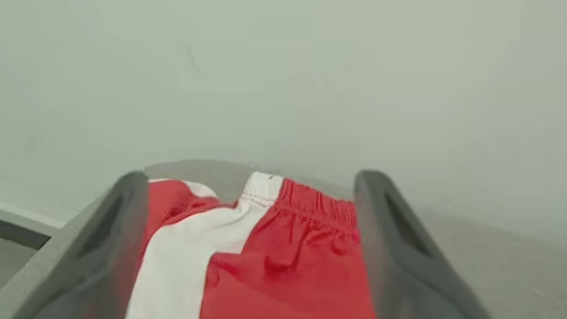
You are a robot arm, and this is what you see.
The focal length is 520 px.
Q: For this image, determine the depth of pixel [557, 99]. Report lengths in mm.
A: About 447 millimeters.
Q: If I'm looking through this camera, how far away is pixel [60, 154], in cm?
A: Estimated at 61.3 centimeters.
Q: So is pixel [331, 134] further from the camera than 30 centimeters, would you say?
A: yep
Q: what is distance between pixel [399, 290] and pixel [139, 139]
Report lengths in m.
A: Roughly 0.521 meters.
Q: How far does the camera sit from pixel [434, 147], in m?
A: About 0.495 meters from the camera.
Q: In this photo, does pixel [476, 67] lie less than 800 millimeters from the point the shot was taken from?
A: yep
